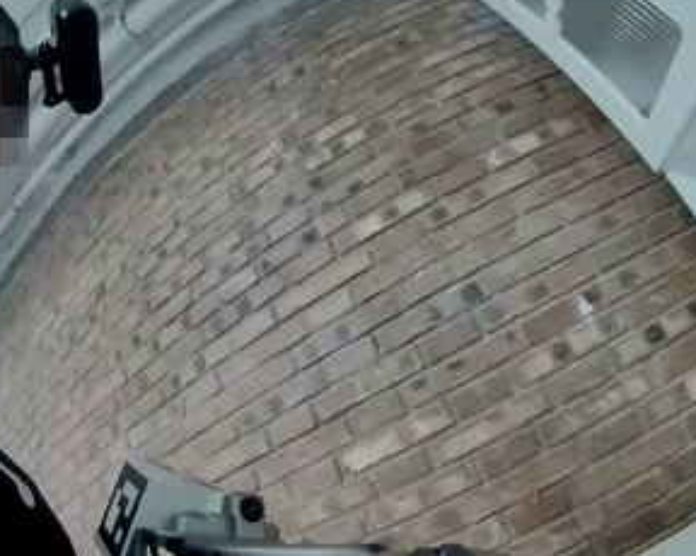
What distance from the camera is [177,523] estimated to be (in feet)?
0.590

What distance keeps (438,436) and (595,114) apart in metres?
0.761

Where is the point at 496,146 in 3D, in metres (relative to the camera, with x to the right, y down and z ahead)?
(0.300, -0.292, 0.740)

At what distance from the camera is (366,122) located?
0.894 m

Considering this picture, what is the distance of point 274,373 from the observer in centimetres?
75.9

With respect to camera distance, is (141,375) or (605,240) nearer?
(605,240)

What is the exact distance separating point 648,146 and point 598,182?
167 mm

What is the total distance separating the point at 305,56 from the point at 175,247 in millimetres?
655

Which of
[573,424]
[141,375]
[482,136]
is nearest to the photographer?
[573,424]

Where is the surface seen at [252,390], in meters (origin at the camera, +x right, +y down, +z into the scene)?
(-0.210, 0.231, 0.768)

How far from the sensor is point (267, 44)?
3.916ft

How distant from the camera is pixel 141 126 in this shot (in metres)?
1.330

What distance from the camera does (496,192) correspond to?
27.70 inches

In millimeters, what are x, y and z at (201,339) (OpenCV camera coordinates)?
(-350, 134, 869)

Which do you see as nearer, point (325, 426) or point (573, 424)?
point (573, 424)

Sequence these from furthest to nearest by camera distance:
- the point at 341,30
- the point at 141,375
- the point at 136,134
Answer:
1. the point at 136,134
2. the point at 341,30
3. the point at 141,375

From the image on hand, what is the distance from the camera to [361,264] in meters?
0.761

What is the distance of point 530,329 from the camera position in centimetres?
58.7

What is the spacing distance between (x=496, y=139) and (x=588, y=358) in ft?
1.639

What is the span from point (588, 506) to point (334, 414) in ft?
1.638

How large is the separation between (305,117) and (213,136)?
0.308 metres

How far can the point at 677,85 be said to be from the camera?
0.352 metres
